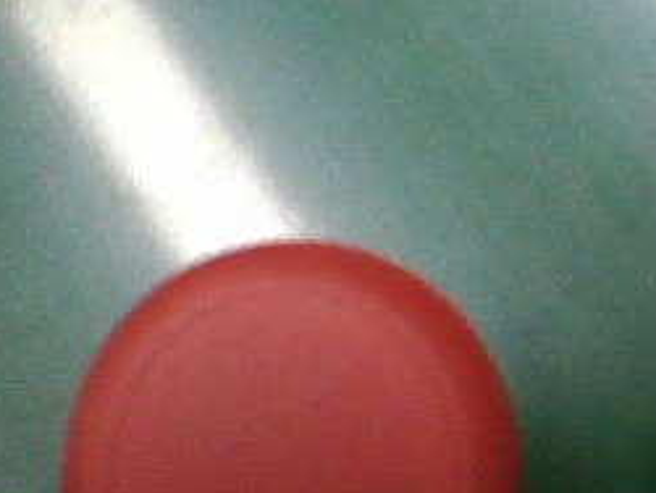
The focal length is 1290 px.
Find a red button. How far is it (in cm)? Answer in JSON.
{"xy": [295, 439], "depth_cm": 11.5}
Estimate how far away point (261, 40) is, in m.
0.189
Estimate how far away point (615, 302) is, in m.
0.180
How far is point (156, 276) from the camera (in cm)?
18.3
